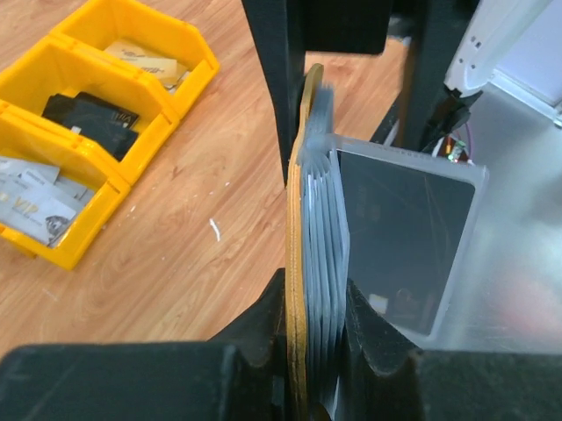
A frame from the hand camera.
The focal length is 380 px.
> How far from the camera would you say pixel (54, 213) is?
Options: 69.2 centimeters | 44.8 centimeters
44.8 centimeters
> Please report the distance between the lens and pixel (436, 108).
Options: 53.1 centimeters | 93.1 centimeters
53.1 centimeters
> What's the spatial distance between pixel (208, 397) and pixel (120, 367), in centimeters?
1.1 centimeters
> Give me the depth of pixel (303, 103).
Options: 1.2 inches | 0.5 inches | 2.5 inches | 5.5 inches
5.5 inches
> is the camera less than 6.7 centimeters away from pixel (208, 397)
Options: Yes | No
Yes
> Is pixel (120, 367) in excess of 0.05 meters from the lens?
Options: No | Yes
No
